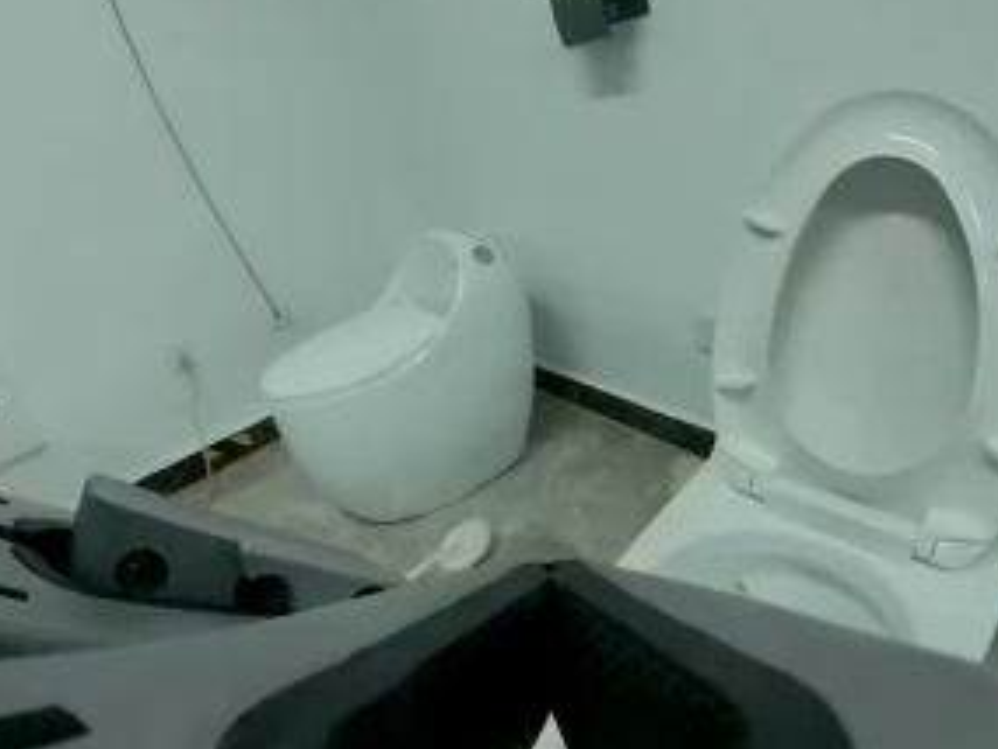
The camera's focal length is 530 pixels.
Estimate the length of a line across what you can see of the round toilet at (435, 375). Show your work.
Real span ≈ 66.6 cm
Opposite edges: (313, 479), (527, 298)
Apparent span = √((527 − 313)² + (479 − 298)²) = 280 px
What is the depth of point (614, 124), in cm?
109.4
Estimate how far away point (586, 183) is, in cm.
122.1
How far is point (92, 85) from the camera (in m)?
1.199
